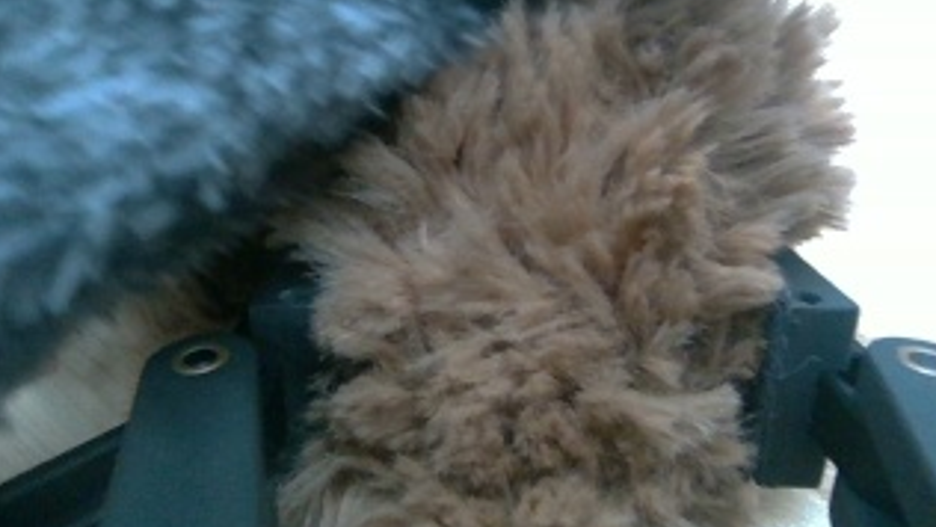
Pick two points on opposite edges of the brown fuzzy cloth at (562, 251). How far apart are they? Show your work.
Physical size ≈ 5.5 cm
Edges: (303, 251), (774, 251)
Size in the image = 774 − 303 = 471 px
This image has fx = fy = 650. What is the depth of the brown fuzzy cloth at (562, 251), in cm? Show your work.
Depth = focal length × physical size / size in the image = 650 × 5.5 / 471 = 7.6 cm
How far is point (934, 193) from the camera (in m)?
0.19
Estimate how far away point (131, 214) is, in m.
0.07
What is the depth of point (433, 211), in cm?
7.5
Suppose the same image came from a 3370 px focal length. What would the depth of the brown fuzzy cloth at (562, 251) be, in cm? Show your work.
Depth = focal length × physical size / size in the image = 3370 × 5.5 / 471 = 39.4 cm
